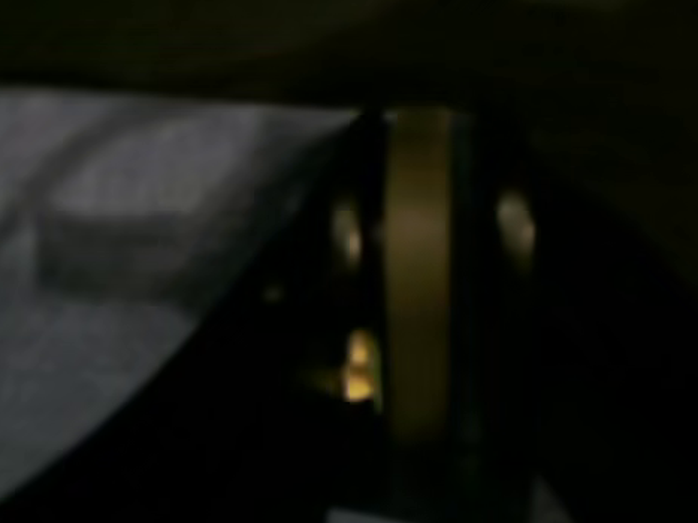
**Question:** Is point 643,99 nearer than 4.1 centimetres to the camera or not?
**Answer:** No.

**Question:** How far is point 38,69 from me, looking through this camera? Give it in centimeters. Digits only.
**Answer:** 11.6

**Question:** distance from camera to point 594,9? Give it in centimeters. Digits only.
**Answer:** 9.6

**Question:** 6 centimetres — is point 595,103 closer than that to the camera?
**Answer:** No.

